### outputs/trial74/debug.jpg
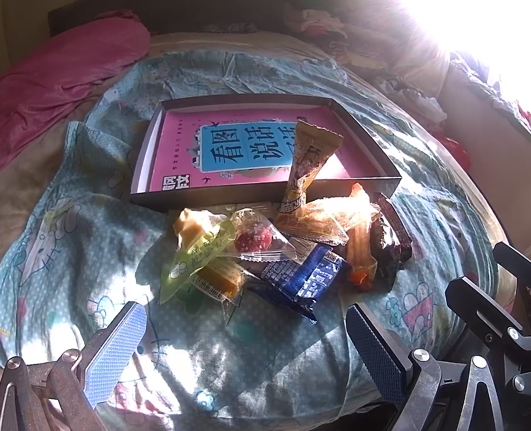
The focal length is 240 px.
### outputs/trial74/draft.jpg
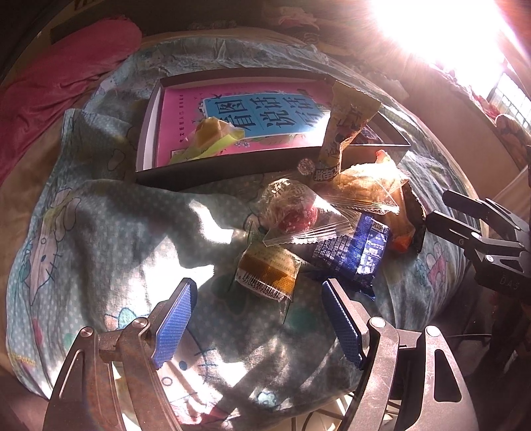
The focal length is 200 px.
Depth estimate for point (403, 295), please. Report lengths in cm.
It's about 14.7 centimeters away.
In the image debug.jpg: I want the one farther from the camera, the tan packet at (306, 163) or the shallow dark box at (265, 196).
The shallow dark box is more distant.
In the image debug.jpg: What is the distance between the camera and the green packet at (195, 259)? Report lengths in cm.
Depth: 17.4 centimeters.
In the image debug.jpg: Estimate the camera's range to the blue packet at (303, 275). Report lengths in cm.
It's roughly 17.9 centimeters from the lens.
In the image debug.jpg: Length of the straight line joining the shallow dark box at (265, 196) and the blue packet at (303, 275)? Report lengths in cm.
approx 8.9 centimeters
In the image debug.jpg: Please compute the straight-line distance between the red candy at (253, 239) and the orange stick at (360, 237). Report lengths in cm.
approx 9.4 centimeters
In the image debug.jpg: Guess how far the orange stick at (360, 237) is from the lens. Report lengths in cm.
19.9 centimeters or so.
